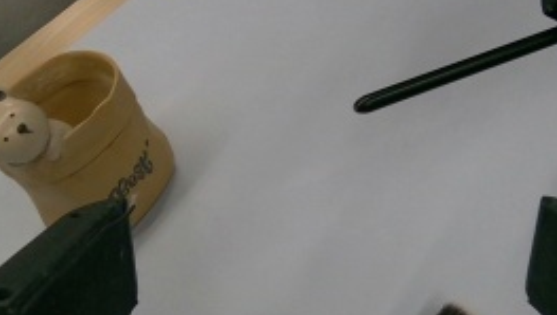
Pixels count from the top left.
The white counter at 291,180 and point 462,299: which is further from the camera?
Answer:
The white counter at 291,180
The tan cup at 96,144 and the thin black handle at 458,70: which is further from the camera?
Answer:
The tan cup
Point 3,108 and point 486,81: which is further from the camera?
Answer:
Point 486,81
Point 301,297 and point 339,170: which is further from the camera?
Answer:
Point 339,170
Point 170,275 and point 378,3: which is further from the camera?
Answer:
Point 378,3
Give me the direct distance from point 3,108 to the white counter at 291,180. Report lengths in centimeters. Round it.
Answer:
15 cm
